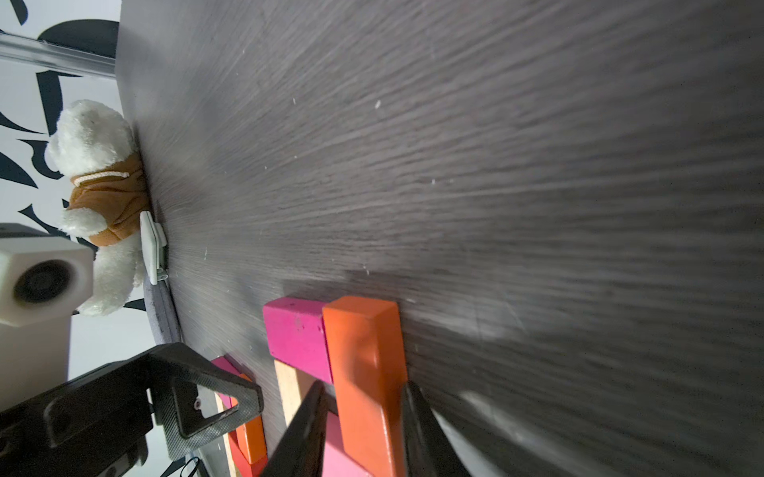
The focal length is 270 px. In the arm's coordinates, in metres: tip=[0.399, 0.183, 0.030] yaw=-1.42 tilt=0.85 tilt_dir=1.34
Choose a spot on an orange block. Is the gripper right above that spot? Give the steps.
Orange block: at (363, 371)
Where the gripper would land: (370, 392)
Offset right in the image ≈ -0.002 m
Offset up in the image ≈ 0.007 m
Image right, in the arm's axes = (cos(yaw), sin(yaw)) = (cos(-1.42), sin(-1.42)) = (0.150, -0.989)
Image up, in the arm's axes = (-sin(yaw), cos(yaw)) = (0.989, 0.150)
Move = offset right × image right + offset up × image up = -0.002 × (0.150, -0.989) + 0.007 × (0.989, 0.150) = (0.007, 0.003) m
New position = tip + move = (0.399, 0.183) + (0.007, 0.003) = (0.406, 0.186) m
Length of the move = √(0.007² + 0.003²) = 0.008 m
Lined up (within 0.02 m)? 0.008 < 0.02, so yes
